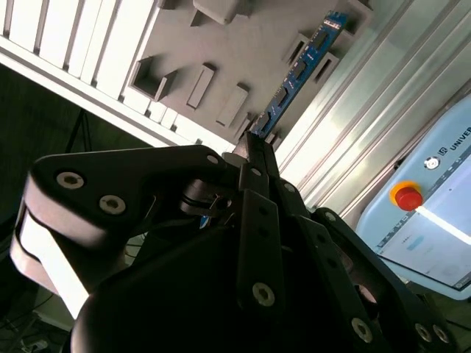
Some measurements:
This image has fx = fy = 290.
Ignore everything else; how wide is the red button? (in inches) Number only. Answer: 1.1
